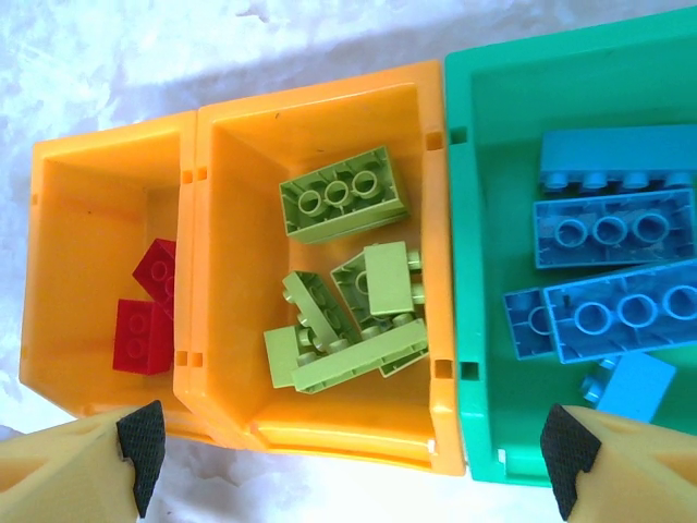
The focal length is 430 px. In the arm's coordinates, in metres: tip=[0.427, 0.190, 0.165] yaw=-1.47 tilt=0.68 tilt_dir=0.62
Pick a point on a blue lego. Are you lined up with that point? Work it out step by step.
Blue lego: pixel (621, 313)
Spot straight below the gripper: (423, 381)
Error right in the image ≈ 0.073 m
Error up in the image ≈ 0.026 m
Image right, in the arm's axes = (cos(yaw), sin(yaw)) = (cos(-1.47), sin(-1.47)) = (0.101, -0.995)
Image up, in the arm's axes = (-sin(yaw), cos(yaw)) = (0.995, 0.101)
Move = error right × image right + error up × image up = 0.073 × (0.101, -0.995) + 0.026 × (0.995, 0.101) = (0.033, -0.070) m
Target = tip + move = (0.427, 0.190) + (0.033, -0.070) = (0.460, 0.120) m
Length of the move = √(0.033² + (-0.070)²) = 0.077 m
Lined up (within 0.02 m)? 0.077 ≥ 0.02, so no
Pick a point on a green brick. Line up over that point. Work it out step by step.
Green brick: pixel (354, 195)
Spot straight below the gripper: (423, 381)
Error right in the image ≈ -0.045 m
Error up in the image ≈ 0.090 m
Image right, in the arm's axes = (cos(yaw), sin(yaw)) = (cos(-1.47), sin(-1.47)) = (0.101, -0.995)
Image up, in the arm's axes = (-sin(yaw), cos(yaw)) = (0.995, 0.101)
Move = error right × image right + error up × image up = -0.045 × (0.101, -0.995) + 0.090 × (0.995, 0.101) = (0.085, 0.054) m
Target = tip + move = (0.427, 0.190) + (0.085, 0.054) = (0.512, 0.244) m
Length of the move = √(0.085² + 0.054²) = 0.101 m
Already lined up (within 0.02 m)? 0.101 ≥ 0.02, so no
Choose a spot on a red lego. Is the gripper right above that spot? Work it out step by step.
Red lego: pixel (144, 343)
Spot straight below the gripper: (423, 381)
Error right in the image ≈ -0.198 m
Error up in the image ≈ 0.007 m
Image right, in the arm's axes = (cos(yaw), sin(yaw)) = (cos(-1.47), sin(-1.47)) = (0.101, -0.995)
Image up, in the arm's axes = (-sin(yaw), cos(yaw)) = (0.995, 0.101)
Move = error right × image right + error up × image up = -0.198 × (0.101, -0.995) + 0.007 × (0.995, 0.101) = (-0.013, 0.198) m
Target = tip + move = (0.427, 0.190) + (-0.013, 0.198) = (0.414, 0.388) m
Length of the move = √((-0.013)² + 0.198²) = 0.198 m
Lined up (within 0.02 m)? 0.198 ≥ 0.02, so no
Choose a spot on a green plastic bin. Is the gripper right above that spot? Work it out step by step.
Green plastic bin: pixel (625, 73)
Spot straight below the gripper: (423, 381)
Error right in the image ≈ 0.077 m
Error up in the image ≈ 0.116 m
Image right, in the arm's axes = (cos(yaw), sin(yaw)) = (cos(-1.47), sin(-1.47)) = (0.101, -0.995)
Image up, in the arm's axes = (-sin(yaw), cos(yaw)) = (0.995, 0.101)
Move = error right × image right + error up × image up = 0.077 × (0.101, -0.995) + 0.116 × (0.995, 0.101) = (0.123, -0.065) m
Target = tip + move = (0.427, 0.190) + (0.123, -0.065) = (0.550, 0.125) m
Length of the move = √(0.123² + (-0.065)²) = 0.139 m
Lined up (within 0.02 m)? 0.139 ≥ 0.02, so no
